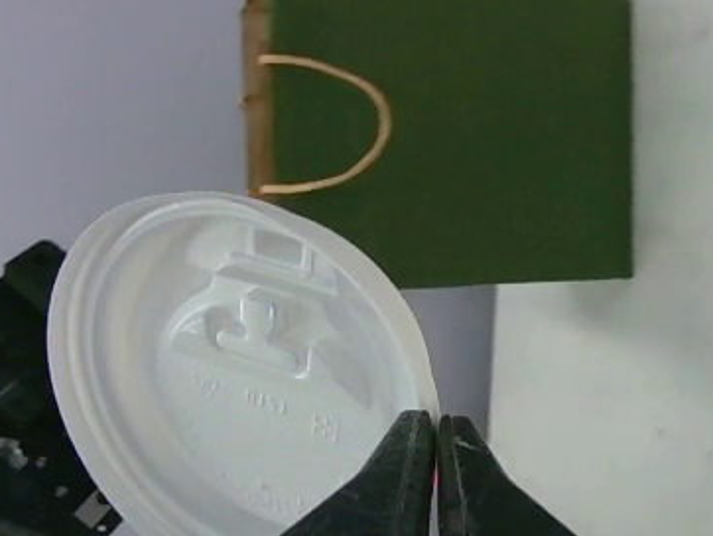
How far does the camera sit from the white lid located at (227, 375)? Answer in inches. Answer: The camera is separated from the white lid located at (227, 375) by 6.8 inches.
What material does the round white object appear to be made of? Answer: It appears to be made of moulded plastic.
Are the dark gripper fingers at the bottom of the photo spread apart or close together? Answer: Close together.
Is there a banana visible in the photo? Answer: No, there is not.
